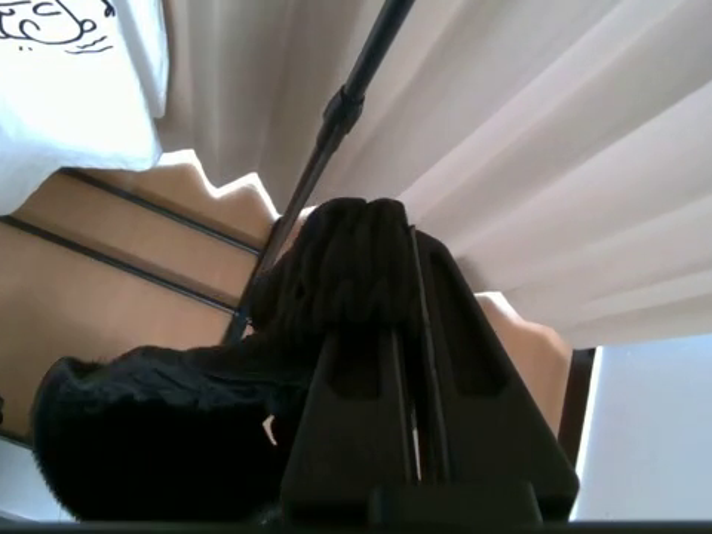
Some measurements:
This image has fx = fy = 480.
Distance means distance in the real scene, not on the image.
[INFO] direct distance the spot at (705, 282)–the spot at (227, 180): 109.4 cm
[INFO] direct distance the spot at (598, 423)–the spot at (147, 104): 131.6 cm
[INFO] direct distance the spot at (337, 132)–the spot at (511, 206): 50.7 cm
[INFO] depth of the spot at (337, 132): 49.8 cm
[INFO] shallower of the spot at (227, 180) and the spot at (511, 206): the spot at (511, 206)
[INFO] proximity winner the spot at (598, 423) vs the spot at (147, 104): the spot at (147, 104)
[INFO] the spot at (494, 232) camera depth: 102.3 cm
